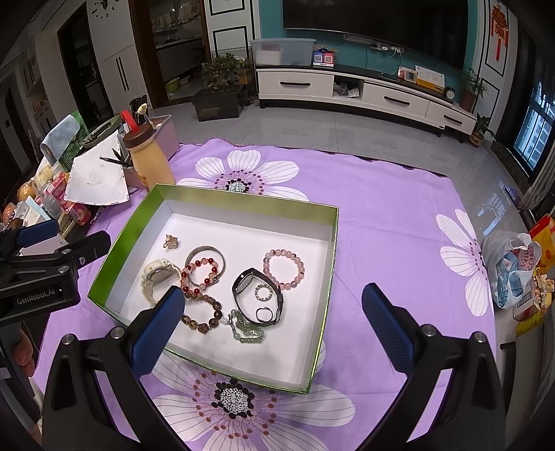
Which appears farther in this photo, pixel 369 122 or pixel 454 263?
pixel 369 122

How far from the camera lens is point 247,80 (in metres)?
1.540

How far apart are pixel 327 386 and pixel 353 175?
36.7cm

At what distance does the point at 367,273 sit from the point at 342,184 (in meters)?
0.183

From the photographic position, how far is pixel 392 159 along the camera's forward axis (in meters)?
1.190

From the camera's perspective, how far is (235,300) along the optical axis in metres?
0.239

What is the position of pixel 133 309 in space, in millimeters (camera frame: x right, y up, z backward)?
(-205, -123, -244)

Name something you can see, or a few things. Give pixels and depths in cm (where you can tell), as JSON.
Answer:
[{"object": "plastic bag", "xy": [513, 267]}, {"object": "pink bead bracelet", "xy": [284, 269]}, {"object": "cream watch", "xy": [158, 276], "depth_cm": 25.8}, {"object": "shallow green-rimmed box", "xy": [121, 239], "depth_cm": 24.2}, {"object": "gold charm", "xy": [171, 241], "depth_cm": 30.1}, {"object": "yellow bear bottle", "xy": [149, 160], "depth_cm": 33.1}]

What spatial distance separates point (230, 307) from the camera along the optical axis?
0.251 m

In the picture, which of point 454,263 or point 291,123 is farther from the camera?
point 291,123

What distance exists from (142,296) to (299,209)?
257 mm

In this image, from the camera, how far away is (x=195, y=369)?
202 mm

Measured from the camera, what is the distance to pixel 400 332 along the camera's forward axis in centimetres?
6.8

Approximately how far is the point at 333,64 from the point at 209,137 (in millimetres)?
1133

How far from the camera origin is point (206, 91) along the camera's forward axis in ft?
4.945

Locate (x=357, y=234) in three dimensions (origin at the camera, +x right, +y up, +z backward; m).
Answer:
(0.127, -0.013, -0.311)

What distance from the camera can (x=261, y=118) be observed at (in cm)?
152.8

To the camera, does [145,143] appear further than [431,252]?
Yes
